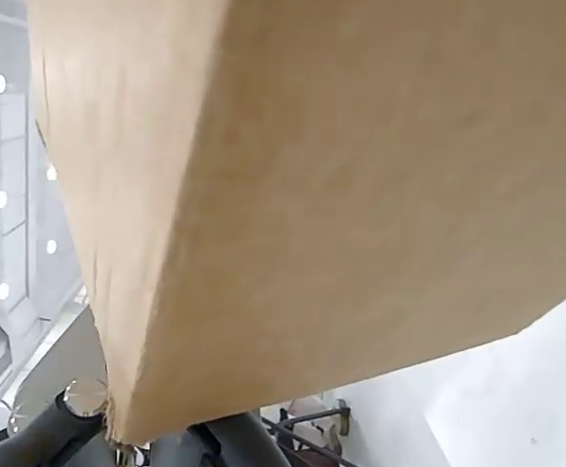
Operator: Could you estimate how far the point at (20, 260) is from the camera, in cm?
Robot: 482.8cm
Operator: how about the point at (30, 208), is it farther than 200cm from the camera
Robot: yes
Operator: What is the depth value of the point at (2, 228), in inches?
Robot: 179.5in
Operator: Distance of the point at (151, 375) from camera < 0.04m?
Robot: no
